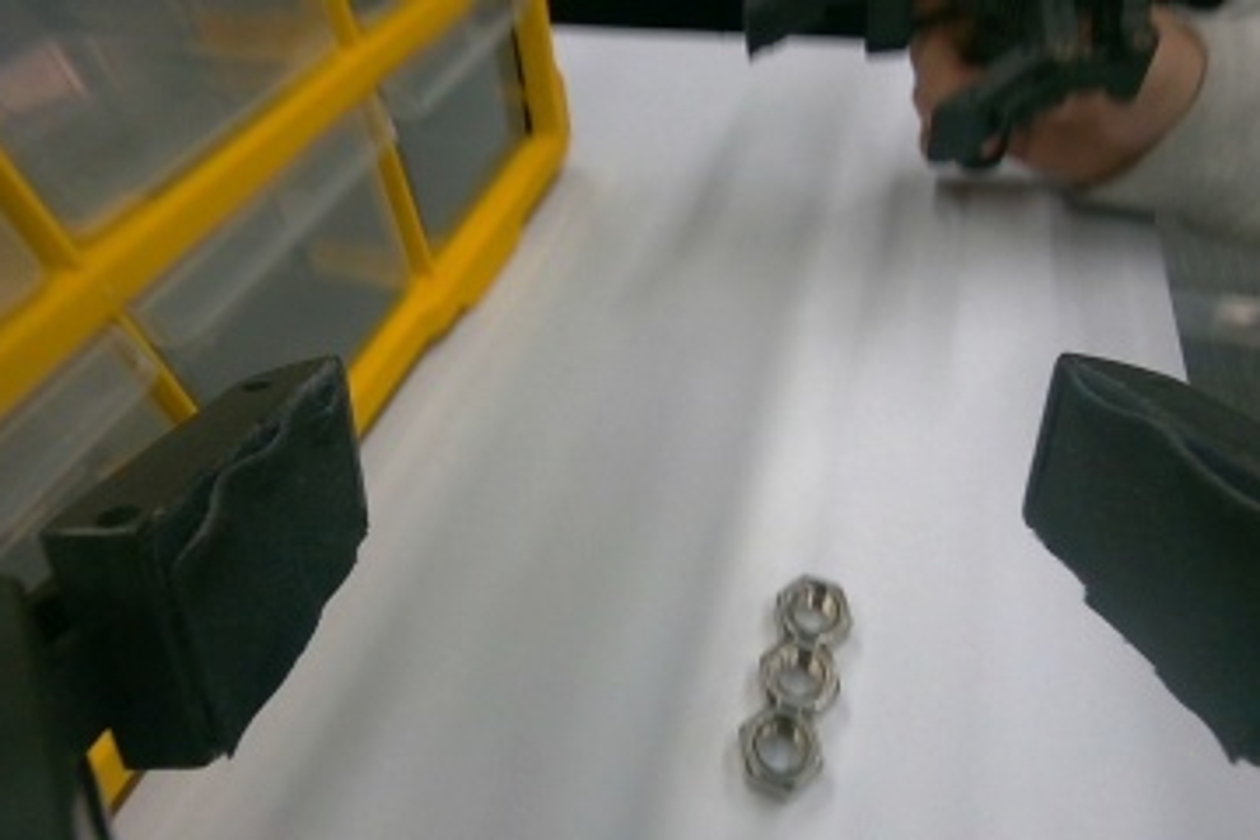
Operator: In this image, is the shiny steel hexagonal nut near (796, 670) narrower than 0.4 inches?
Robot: No.
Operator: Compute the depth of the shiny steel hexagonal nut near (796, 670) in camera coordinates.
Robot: 23 centimetres.
